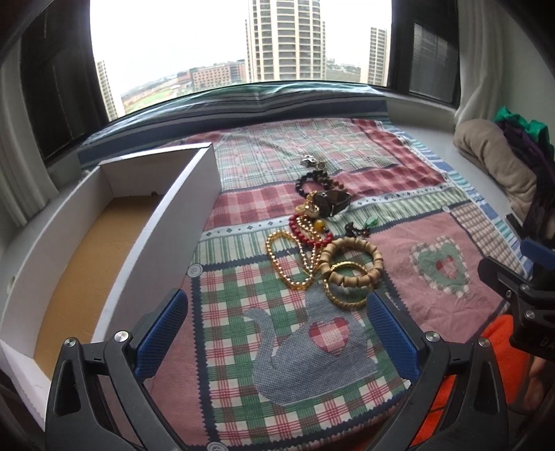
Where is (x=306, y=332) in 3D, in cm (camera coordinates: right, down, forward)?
(3.4, 11.4, 21.9)

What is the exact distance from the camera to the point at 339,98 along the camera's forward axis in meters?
0.633

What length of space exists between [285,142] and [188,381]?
55.6cm

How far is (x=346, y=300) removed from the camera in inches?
9.54

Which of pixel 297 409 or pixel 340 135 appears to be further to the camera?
pixel 340 135

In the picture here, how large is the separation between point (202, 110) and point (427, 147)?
0.750m

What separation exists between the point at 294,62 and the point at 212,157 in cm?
63.5

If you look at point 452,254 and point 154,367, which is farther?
point 452,254

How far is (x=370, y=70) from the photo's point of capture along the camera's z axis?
69.7cm

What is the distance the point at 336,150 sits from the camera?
503mm

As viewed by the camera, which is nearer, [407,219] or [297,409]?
[297,409]

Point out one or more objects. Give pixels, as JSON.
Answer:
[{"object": "gold bangle", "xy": [344, 288]}]

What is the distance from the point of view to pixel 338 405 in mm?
154

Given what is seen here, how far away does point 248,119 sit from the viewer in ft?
2.010

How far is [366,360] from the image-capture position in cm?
18.8

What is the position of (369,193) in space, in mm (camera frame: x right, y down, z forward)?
(177, -68, 374)

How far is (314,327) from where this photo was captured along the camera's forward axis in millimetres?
222

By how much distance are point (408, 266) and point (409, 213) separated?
0.130 metres
